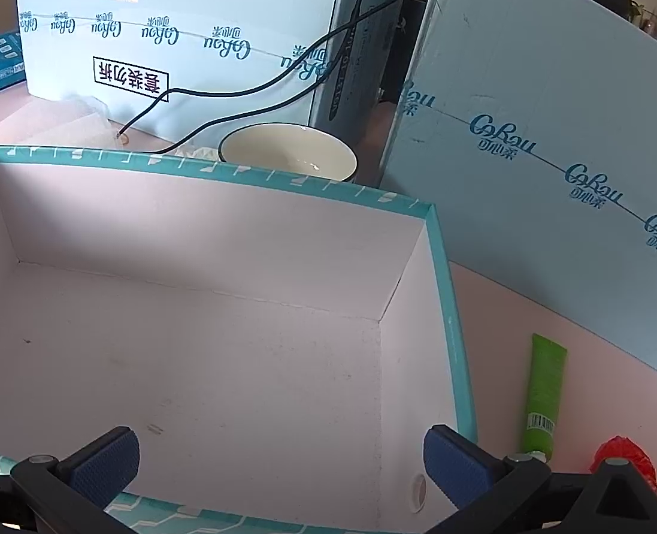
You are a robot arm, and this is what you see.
- How far does the spot at <344, 229> lie from the point of view of this shot? (in millimeters) Return JSON.
- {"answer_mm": 281}
- Under 630 mm from the camera, the spot at <566, 464>? Return JSON.
- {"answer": true}
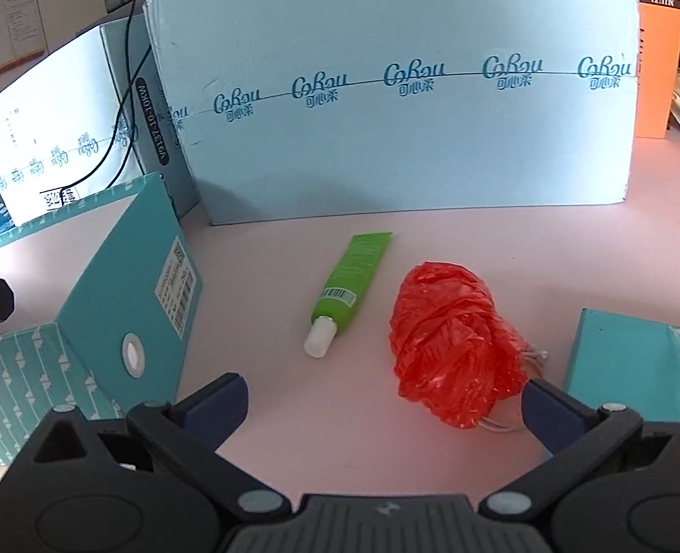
- How far does the spot at <332, 192> lie from the point of view of this shot? (in millimeters) Return JSON.
- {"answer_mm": 422}
- Under 500 mm from the camera, the spot at <574, 197>? Return JSON.
- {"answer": true}
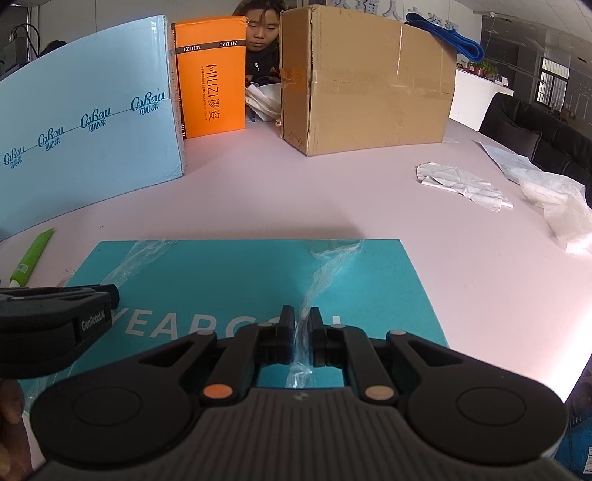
- How far does the spot at <266, 131> lie from the point of view of this shot? (in millimeters) Return JSON.
- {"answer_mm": 595}
- Under 300 mm from the camera, the spot at <371, 177>? Return JSON.
- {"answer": false}
